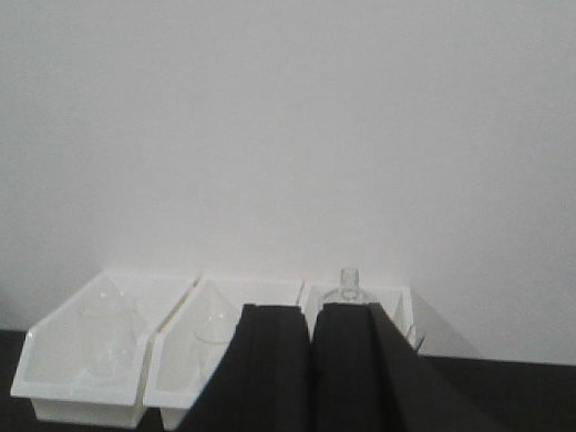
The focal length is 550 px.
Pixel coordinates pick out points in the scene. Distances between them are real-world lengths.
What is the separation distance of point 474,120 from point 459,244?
0.175m

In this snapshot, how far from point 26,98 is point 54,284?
0.291 meters

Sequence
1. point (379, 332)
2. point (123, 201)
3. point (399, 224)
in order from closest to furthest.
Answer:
point (379, 332) → point (399, 224) → point (123, 201)

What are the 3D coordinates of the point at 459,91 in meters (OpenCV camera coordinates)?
(0.224, -0.164, 0.707)

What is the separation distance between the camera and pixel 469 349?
0.810m

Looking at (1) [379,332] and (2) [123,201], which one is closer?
(1) [379,332]

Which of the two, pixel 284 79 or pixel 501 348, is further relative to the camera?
pixel 501 348

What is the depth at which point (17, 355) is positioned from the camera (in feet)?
2.802

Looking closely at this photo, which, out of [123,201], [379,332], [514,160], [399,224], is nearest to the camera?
[379,332]

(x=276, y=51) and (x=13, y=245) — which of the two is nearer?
(x=276, y=51)

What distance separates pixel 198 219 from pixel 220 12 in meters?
0.294

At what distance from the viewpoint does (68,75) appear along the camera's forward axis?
2.584 feet

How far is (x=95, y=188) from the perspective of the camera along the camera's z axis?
83.0 cm

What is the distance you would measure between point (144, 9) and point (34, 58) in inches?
7.03

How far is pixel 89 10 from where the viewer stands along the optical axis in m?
0.757

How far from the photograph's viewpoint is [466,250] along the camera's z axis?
766 millimetres

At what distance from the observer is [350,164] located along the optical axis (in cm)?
75.7

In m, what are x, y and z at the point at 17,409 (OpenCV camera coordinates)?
(-0.347, 0.248, 0.732)

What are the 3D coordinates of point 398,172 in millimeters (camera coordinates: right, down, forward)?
(152, -61, 749)

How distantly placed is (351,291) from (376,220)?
0.505 ft

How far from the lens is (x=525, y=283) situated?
765mm

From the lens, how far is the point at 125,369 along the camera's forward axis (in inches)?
31.27

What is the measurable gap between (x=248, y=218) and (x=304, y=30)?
0.276 metres
